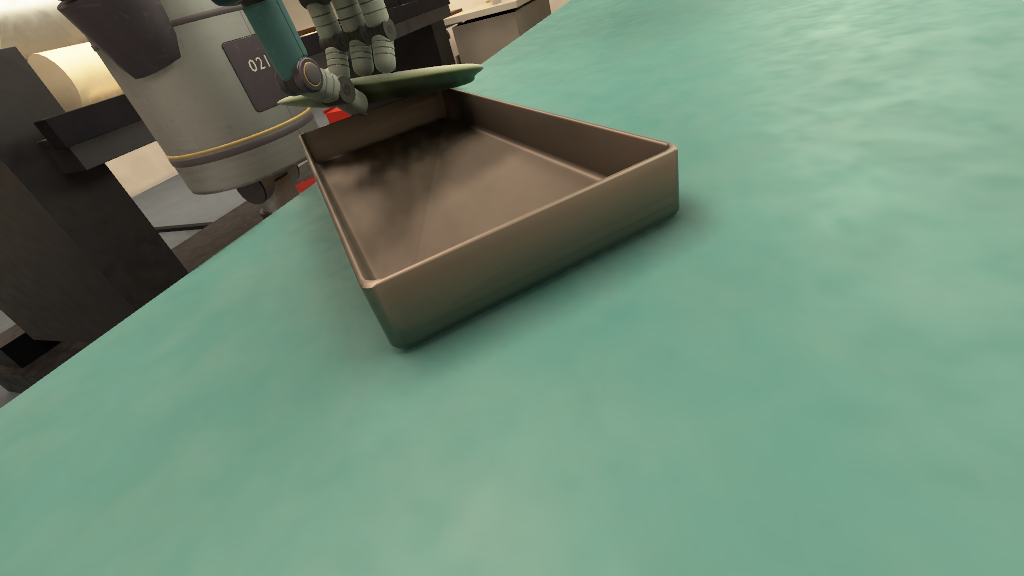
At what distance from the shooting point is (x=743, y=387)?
7.84 inches

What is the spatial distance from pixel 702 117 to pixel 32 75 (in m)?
1.833

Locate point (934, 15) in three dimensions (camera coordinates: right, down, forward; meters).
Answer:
(0.516, -0.333, 0.563)

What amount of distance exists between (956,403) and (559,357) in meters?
0.157

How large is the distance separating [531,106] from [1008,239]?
1.770ft

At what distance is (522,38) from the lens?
127.6cm

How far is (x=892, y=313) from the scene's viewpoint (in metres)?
0.213

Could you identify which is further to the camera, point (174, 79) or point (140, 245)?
point (140, 245)

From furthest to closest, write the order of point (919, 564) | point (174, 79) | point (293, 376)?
point (174, 79), point (293, 376), point (919, 564)

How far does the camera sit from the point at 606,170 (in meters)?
0.384

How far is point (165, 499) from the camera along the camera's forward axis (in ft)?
0.738

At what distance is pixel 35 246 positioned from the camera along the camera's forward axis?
58.74 inches

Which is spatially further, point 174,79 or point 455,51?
point 455,51

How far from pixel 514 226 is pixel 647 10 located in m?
1.150

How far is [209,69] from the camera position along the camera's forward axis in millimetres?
941

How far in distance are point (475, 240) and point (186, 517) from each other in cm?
19.2

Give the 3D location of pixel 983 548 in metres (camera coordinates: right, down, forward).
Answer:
(0.138, 0.076, 0.135)

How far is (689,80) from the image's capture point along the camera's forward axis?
58.4 centimetres

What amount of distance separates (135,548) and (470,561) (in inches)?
6.26

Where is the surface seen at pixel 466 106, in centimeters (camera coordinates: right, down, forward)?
(-6.1, -24.4, 62.0)

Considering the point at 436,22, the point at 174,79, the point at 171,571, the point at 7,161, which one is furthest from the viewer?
the point at 436,22

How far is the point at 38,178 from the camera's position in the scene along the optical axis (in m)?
1.328

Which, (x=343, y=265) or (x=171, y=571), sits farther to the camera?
(x=343, y=265)
